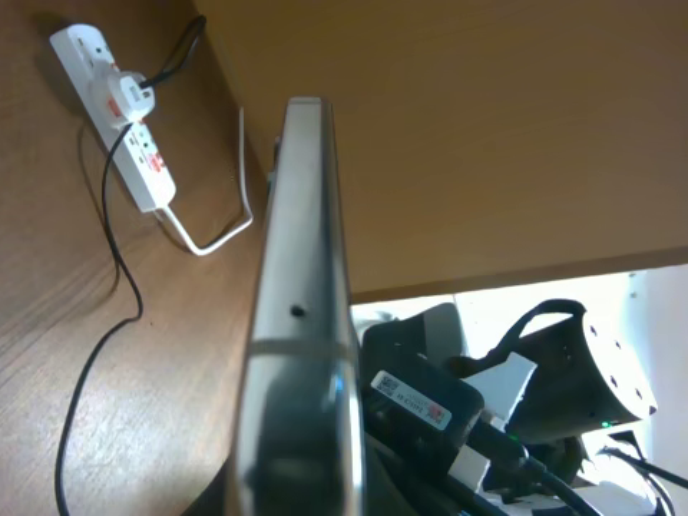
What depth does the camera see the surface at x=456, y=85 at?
About 790 millimetres.
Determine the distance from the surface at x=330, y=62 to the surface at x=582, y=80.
~408 millimetres
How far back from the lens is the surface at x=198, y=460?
It's roughly 539 millimetres from the lens.
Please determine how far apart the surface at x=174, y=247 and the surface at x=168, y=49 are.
Around 319 millimetres, point to point.
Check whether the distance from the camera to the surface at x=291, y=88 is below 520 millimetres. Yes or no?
no
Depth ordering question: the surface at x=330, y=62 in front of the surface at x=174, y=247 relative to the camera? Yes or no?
no
